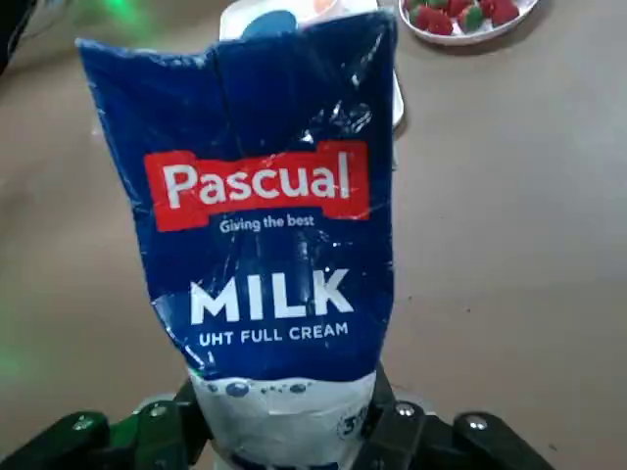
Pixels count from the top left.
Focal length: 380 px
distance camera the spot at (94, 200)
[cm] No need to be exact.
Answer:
58 centimetres, roughly.
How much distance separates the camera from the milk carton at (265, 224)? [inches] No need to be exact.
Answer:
4 inches from the camera.
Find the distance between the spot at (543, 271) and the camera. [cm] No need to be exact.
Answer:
The depth is 35 centimetres.
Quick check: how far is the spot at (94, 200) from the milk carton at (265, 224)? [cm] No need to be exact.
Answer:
Around 60 centimetres.
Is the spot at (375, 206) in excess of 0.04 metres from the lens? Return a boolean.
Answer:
true
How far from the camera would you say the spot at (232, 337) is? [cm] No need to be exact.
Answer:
The depth is 10 centimetres.
